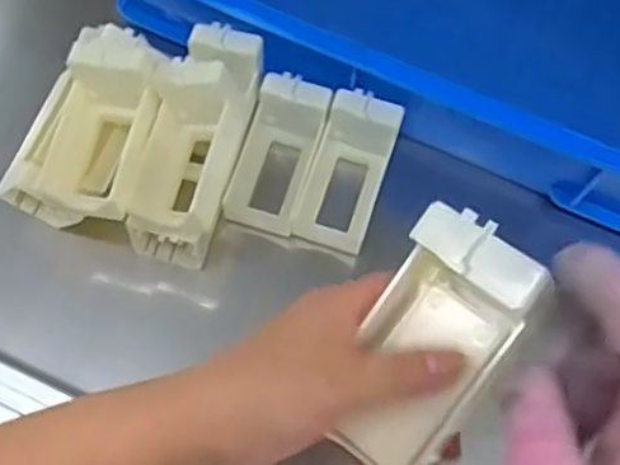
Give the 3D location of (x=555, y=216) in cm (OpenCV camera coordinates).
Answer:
(19.5, -1.3, 61.8)

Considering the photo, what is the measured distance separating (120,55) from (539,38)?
388mm

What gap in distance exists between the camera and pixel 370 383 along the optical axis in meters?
0.290

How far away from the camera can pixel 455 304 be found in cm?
30.4

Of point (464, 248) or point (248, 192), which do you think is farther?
point (248, 192)

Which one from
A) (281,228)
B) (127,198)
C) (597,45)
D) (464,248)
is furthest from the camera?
(597,45)

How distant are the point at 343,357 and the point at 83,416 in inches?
4.07

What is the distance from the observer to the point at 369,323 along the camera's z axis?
29.9cm

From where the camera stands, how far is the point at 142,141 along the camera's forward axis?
1.611 feet

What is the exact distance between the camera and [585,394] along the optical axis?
0.275 m

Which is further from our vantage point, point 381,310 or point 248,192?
point 248,192

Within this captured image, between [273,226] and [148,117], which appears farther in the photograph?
[273,226]

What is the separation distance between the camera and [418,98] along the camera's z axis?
0.561 m

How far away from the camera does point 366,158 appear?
570mm

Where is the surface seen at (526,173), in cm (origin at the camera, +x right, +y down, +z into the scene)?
(16.2, -4.4, 58.2)

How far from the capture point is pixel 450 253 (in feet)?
0.904

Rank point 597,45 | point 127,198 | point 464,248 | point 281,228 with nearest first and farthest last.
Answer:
1. point 464,248
2. point 127,198
3. point 281,228
4. point 597,45

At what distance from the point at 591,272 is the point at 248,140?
1.149 feet

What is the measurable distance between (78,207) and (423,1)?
37.6cm

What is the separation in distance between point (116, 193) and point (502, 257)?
0.896ft

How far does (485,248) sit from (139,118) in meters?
0.279

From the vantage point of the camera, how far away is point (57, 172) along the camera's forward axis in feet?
1.556

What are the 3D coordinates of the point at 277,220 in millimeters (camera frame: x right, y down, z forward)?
(-23, -9, 550)
